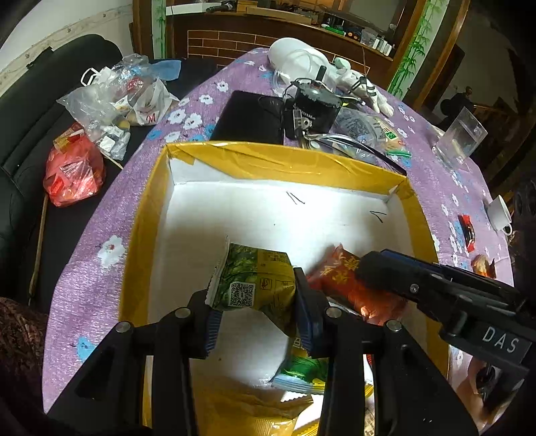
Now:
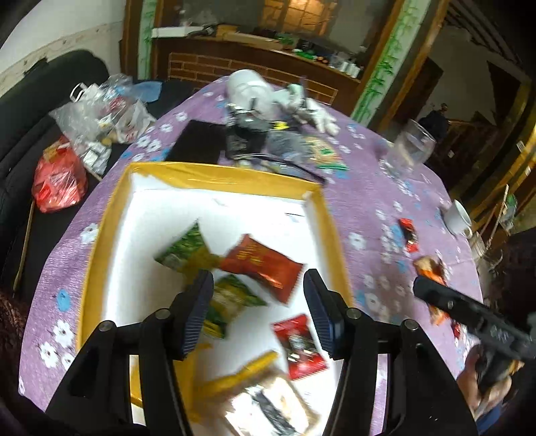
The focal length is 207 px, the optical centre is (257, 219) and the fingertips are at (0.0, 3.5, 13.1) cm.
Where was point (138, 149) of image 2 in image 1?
[171, 126]
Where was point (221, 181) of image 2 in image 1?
[298, 169]
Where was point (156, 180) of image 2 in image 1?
[206, 167]
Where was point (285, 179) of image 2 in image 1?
[369, 169]
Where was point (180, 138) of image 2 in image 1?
[225, 112]
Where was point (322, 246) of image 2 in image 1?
[413, 253]
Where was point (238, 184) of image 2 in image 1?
[319, 174]
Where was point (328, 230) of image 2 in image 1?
[421, 233]
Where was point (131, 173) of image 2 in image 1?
[168, 159]
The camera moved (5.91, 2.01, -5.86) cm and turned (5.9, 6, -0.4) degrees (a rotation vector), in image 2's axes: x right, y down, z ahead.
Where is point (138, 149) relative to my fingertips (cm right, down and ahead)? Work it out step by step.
Match in image 1: (171, 126)
Lens distortion: too large to triangulate
Depth ≈ 26.0 cm
Right of the camera ≈ -17.8 cm
Down from the camera ≈ -10.5 cm
From the fingertips = (right, down, depth) − fingertips = (-17.8, -10.5, 26.0) − (0.0, 3.5, 13.1) = (-17.8, -14.0, 12.9) cm
Would closing now pinch that exact spot? no
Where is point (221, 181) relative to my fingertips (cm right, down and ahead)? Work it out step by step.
Match in image 1: (298, 169)
Lens distortion: small
Corrected for the turn = (298, 169) rotated by (-5.9, -6, 0.4) degrees = (276, 192)
Disparity in x = 276 − 221 = 55 px
Pixels from centre = 276 − 257 = 19 px
Depth = (focal length × move right − pixels from centre × move ahead) / disparity = (207 × 5.91 − 19 × (-5.86)) / 55 = (1223.37 − (-111.34)) / 55 = 1334.71 / 55 = 24.3 cm
Right of the camera ≈ -4.3 cm
Down from the camera ≈ -4.6 cm
From the fingertips = (right, down, depth) − fingertips = (-4.3, -4.6, 24.3) − (0.0, 3.5, 13.1) = (-4.3, -8.1, 11.2) cm
Would closing now pinch that exact spot? no
